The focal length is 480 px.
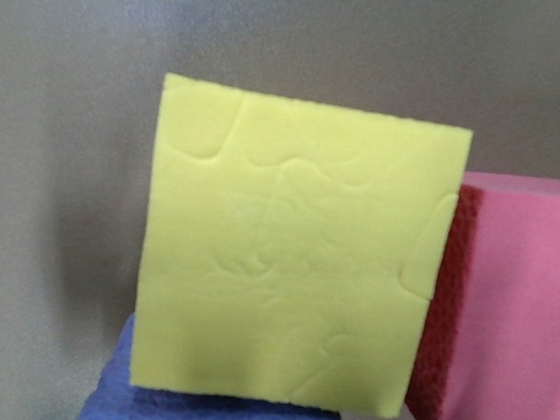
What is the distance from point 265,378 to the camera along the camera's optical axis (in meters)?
0.09

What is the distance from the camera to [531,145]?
160mm

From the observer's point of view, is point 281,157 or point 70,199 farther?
point 70,199

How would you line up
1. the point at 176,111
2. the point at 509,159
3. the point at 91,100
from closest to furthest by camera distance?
the point at 176,111
the point at 91,100
the point at 509,159

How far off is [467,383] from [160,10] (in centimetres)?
12.7

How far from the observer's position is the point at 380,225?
88 millimetres

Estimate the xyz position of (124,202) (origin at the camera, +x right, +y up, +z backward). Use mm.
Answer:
(-49, 3, -146)

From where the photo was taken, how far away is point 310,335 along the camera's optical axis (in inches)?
3.54

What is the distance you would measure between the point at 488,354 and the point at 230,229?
0.06 m

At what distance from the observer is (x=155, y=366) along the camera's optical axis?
0.288ft

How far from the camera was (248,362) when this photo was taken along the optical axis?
0.292ft

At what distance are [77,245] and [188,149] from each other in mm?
84

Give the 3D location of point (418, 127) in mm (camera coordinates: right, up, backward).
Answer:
(25, 15, -89)

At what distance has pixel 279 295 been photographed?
87mm

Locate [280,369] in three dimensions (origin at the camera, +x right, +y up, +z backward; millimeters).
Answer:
(0, -30, -90)

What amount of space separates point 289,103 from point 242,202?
1.9cm

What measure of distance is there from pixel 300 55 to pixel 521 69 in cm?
7.0

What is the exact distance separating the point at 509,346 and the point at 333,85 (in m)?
0.09

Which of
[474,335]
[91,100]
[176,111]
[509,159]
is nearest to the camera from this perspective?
[176,111]

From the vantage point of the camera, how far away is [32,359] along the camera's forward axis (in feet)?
0.50

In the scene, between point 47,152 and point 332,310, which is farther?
point 47,152

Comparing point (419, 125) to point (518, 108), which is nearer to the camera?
point (419, 125)

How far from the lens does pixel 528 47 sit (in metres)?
0.15
